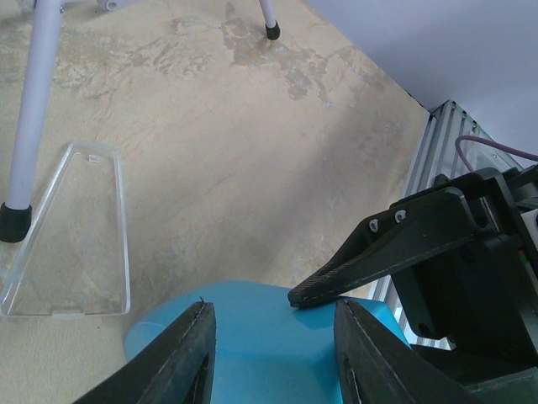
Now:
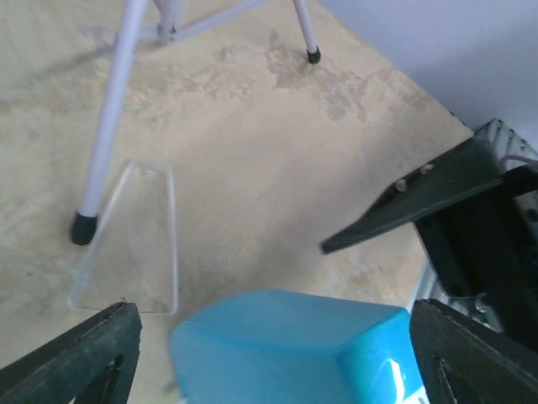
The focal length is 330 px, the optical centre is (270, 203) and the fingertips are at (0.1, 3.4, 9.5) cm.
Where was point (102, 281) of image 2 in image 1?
[39, 281]
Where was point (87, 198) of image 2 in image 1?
[14, 188]
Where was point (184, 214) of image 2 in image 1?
[135, 202]
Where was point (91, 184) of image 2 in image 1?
[18, 173]
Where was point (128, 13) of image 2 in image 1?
out of view
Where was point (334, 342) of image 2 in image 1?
[308, 350]
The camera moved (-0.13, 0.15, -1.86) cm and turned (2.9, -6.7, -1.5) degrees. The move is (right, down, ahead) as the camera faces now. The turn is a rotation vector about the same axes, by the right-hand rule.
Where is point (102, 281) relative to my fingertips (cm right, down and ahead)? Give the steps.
Same point in image 1: (39, 281)
Lens distortion: small, but the parallax is too slight for a reliable depth
Depth ≈ 26.5 cm
Right of the camera = (x - centre x) × depth / focal length = (102 - 270) × 26.5 / 330 = -13.5 cm
Down from the camera = (y - centre y) × depth / focal length = (281 - 203) × 26.5 / 330 = 6.3 cm
Offset = (right, down, depth) - fingertips = (-13.5, 6.3, 26.5) - (0.1, 3.4, 9.5) = (-13.6, 2.9, 17.0) cm
If I closed now, would that point be between the fingertips? no
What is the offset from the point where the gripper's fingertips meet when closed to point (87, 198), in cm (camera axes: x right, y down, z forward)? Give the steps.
Same point in image 1: (14, 188)
Lens distortion: small
With the camera's turn undone = (14, 188) rotated by (-2.9, 6.7, 1.5) degrees = (71, 200)
Shift in x = 71 - 87 = -16 px
Pixels from centre = 71 - 270 = -199 px
Depth = (focal length × move right - pixels from centre × move ahead) / shift = (330 × (-0.13) - (-199) × (-1.86)) / (-16) = (-42.9 - 370.14) / (-16) = -413.04 / (-16) = 25.8 cm
Right of the camera ≈ -14.5 cm
Down from the camera ≈ -0.4 cm
Offset = (right, down, depth) - fingertips = (-14.5, -0.4, 25.8) - (0.1, 3.4, 9.5) = (-14.6, -3.8, 16.3) cm
If I closed now, would that point be between the fingertips? no
